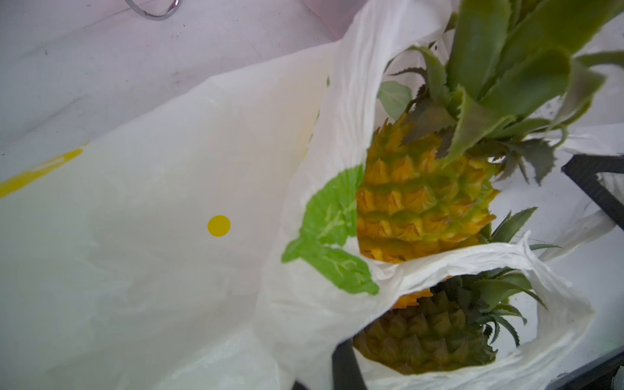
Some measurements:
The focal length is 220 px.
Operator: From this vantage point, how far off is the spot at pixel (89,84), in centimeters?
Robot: 18.3cm or so.
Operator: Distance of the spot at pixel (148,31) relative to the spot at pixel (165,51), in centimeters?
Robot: Best guess: 2.1cm.
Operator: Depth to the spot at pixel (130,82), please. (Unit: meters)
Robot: It's 0.191m away.
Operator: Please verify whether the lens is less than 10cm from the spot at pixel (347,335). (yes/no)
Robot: Yes
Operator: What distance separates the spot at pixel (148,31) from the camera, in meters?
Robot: It's 0.198m away.
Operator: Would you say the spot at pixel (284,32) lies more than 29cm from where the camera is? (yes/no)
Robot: No
